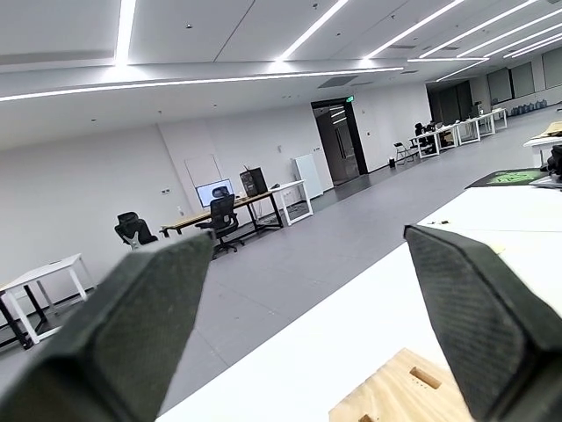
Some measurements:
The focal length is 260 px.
The distance from the camera to the spot at pixel x=316, y=336 minus the distance to the spot at pixel x=298, y=401 comes out to 111 millimeters.
The distance between the lens and the spot at pixel x=180, y=238 is 78 millimeters.
The z-distance from the camera to the spot at pixel x=368, y=297 is 525 millimeters.
The estimated depth of the spot at pixel x=140, y=334 from the camera is 60 millimeters.
From where the picture was taken, the spot at pixel x=124, y=387 is about 56 millimeters away.
The estimated distance from the spot at pixel x=298, y=401 to the spot at pixel x=316, y=336 is 122 millimeters.
